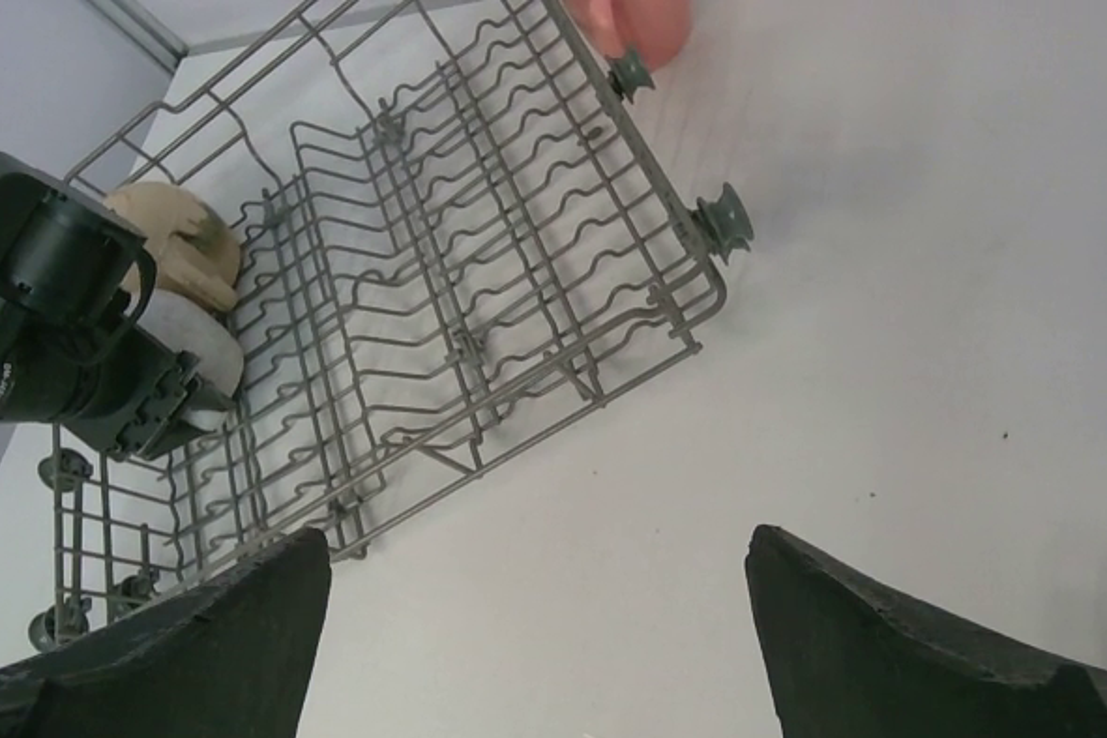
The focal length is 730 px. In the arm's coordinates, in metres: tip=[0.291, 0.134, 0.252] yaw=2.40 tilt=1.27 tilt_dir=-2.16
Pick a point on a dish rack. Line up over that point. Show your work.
Dish rack: at (478, 261)
Where the gripper would land: (760, 632)
Gap right in the picture ≈ -0.166 m
Gap up in the picture ≈ 0.257 m
Picture right, in the arm's axes = (cos(yaw), sin(yaw)) = (cos(2.40), sin(2.40)) = (-0.737, 0.675)
Picture up, in the arm's axes = (-sin(yaw), cos(yaw)) = (-0.675, -0.737)
Move = gap right * picture right + gap up * picture up = -0.166 * (-0.737, 0.675) + 0.257 * (-0.675, -0.737) = (-0.051, -0.301) m
Goal = tip + move = (0.291, 0.134) + (-0.051, -0.301) = (0.240, -0.167) m
Length of the move = sqrt((-0.051)^2 + (-0.301)^2) = 0.305 m
Lined up before the move (within 0.02 m)? 0.305 >= 0.02, so no
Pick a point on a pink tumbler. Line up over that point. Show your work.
Pink tumbler: at (652, 32)
Where the gripper would land: (760, 632)
Gap right in the picture ≈ -0.025 m
Gap up in the picture ≈ 0.374 m
Picture right, in the arm's axes = (cos(yaw), sin(yaw)) = (cos(2.40), sin(2.40)) = (-0.737, 0.675)
Picture up, in the arm's axes = (-sin(yaw), cos(yaw)) = (-0.675, -0.737)
Move = gap right * picture right + gap up * picture up = -0.025 * (-0.737, 0.675) + 0.374 * (-0.675, -0.737) = (-0.234, -0.293) m
Goal = tip + move = (0.291, 0.134) + (-0.234, -0.293) = (0.057, -0.159) m
Length of the move = sqrt((-0.234)^2 + (-0.293)^2) = 0.375 m
Lined up before the move (within 0.02 m)? 0.375 >= 0.02, so no
